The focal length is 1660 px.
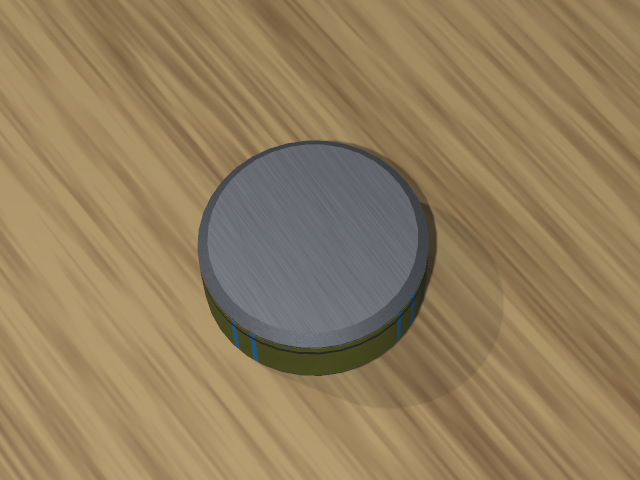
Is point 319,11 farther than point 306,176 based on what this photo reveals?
Yes

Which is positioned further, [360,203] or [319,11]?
[319,11]

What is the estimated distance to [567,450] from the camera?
602 millimetres

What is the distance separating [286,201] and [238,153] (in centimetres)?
5.7

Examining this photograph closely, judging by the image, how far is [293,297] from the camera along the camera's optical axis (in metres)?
0.594

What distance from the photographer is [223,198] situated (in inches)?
24.11

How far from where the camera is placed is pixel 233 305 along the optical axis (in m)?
0.594

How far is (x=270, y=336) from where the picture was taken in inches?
23.24

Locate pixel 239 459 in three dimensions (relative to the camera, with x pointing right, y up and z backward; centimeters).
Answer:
(-2.9, -8.0, -60.4)

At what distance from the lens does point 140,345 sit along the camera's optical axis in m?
0.625

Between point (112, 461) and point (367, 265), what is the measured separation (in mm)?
117

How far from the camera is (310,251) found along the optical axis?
23.69 inches

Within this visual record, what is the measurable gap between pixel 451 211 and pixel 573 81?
0.257ft

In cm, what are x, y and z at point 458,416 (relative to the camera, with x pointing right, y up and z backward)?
(5.1, -6.5, -60.9)

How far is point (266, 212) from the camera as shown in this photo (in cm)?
60.9

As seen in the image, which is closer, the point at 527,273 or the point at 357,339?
the point at 357,339

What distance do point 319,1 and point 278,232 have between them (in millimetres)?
131

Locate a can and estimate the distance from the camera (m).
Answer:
(313, 257), 0.601 m
